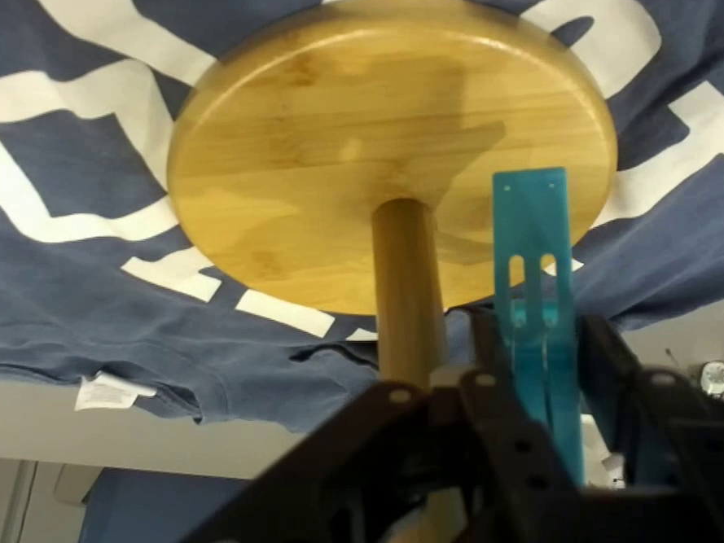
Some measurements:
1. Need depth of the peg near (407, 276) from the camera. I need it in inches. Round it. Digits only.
8
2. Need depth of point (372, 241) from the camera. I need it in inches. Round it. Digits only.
9
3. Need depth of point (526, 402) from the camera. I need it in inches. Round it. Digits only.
6
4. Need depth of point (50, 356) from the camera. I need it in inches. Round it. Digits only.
13
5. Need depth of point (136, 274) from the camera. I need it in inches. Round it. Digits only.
11
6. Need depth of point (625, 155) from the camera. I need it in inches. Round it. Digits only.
8
